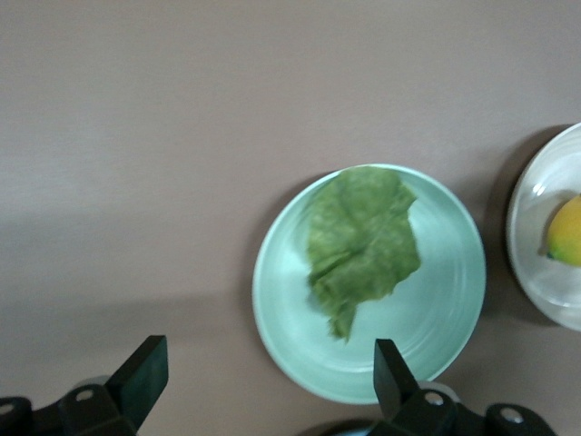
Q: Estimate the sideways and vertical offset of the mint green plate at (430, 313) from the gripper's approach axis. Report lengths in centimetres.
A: 13.2 cm to the right, 3.2 cm down
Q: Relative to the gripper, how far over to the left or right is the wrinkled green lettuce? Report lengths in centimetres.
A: 6.6 cm to the right
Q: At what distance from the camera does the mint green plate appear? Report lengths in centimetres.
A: 31.1 cm
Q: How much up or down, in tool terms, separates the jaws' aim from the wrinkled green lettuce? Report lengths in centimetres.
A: 2.8 cm up
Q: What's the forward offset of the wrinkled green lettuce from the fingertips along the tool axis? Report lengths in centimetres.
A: 12.5 cm
